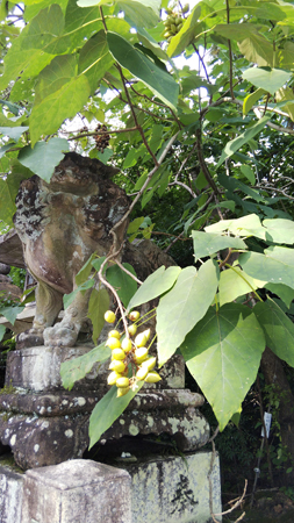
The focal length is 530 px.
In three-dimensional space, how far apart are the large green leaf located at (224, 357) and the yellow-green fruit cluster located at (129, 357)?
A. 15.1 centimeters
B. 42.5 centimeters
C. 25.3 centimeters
A

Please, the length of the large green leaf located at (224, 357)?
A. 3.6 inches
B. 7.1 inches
B

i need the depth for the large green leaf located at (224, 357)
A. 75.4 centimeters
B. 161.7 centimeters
A

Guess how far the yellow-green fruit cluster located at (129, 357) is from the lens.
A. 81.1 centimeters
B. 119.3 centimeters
A

